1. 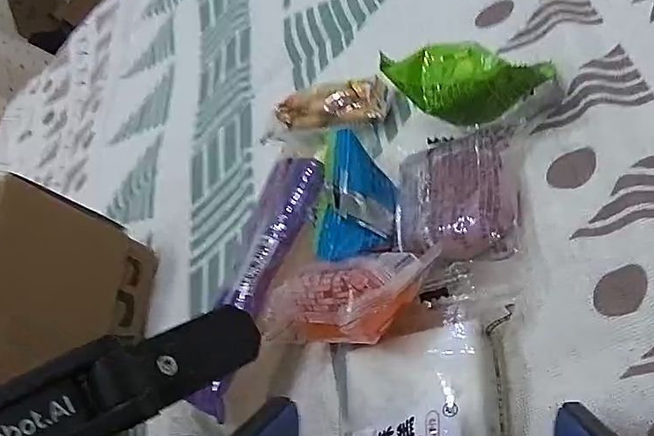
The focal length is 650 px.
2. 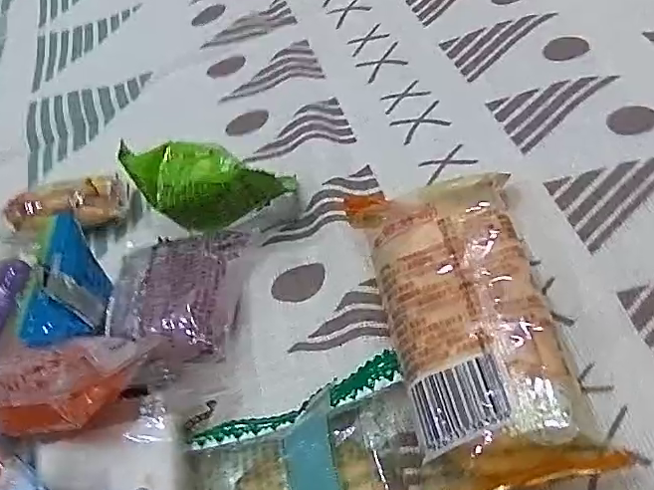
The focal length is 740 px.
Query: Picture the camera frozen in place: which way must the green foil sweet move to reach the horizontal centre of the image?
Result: right
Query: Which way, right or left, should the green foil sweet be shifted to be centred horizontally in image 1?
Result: left
